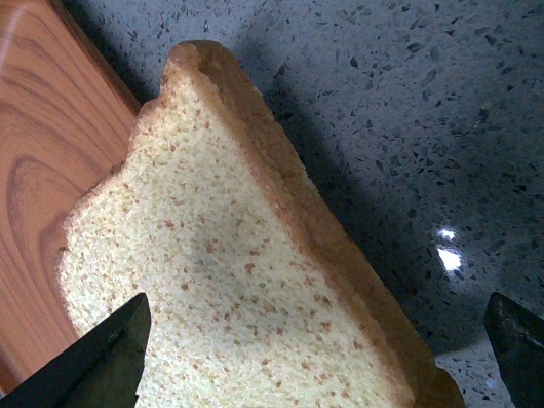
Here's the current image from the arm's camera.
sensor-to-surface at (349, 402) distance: 9.9 cm
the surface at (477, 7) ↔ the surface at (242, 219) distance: 7.4 cm
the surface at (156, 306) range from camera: 13.1 cm
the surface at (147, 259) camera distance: 12.6 cm
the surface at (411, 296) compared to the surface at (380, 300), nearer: the surface at (380, 300)
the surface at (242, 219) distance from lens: 10.0 cm
